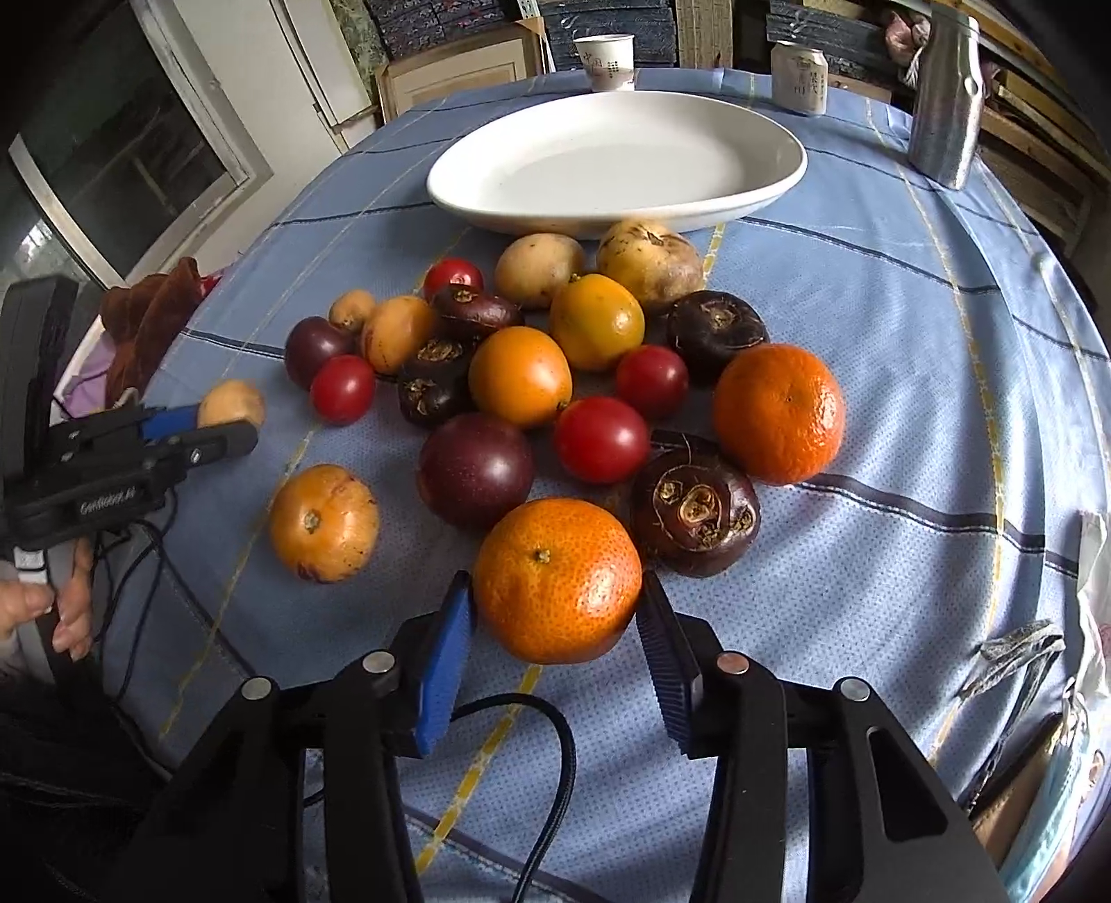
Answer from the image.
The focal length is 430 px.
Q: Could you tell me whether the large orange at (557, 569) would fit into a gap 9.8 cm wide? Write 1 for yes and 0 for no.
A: 1
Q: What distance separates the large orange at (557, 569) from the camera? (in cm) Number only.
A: 10.0
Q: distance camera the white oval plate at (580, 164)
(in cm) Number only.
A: 25.1
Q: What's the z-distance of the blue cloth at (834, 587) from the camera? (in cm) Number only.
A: 11.6
